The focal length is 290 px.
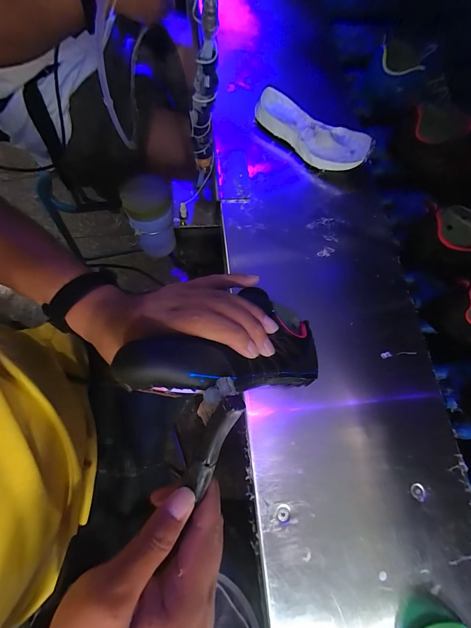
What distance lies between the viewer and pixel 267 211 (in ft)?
1.308

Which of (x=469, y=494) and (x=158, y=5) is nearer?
(x=469, y=494)

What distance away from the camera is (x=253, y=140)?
0.447 meters

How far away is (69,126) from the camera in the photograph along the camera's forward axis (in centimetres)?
52.6

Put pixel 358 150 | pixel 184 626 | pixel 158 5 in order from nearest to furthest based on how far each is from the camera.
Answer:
pixel 184 626
pixel 358 150
pixel 158 5

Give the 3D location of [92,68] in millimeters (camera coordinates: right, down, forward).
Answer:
(-243, -416, 483)

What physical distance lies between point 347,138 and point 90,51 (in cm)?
42.7

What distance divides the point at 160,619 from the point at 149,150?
61.9cm

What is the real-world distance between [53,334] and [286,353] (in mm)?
331

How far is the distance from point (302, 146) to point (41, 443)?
1.566 ft

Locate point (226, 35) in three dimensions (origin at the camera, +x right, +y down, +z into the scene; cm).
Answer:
(-1.6, -48.4, 49.5)

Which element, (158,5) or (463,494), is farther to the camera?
(158,5)

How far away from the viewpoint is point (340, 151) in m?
0.412

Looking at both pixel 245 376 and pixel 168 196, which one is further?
pixel 168 196

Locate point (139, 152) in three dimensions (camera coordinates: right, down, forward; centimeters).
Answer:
(-18.1, -30.3, 53.6)

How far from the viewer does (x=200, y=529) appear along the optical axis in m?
0.184

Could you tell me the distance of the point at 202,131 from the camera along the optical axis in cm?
35.5

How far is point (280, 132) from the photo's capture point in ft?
1.361

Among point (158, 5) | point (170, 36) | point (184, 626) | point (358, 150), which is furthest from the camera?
point (170, 36)

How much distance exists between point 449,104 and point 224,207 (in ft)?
1.409

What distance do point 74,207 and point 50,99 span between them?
303mm

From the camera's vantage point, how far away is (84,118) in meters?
0.503

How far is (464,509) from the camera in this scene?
0.308 m
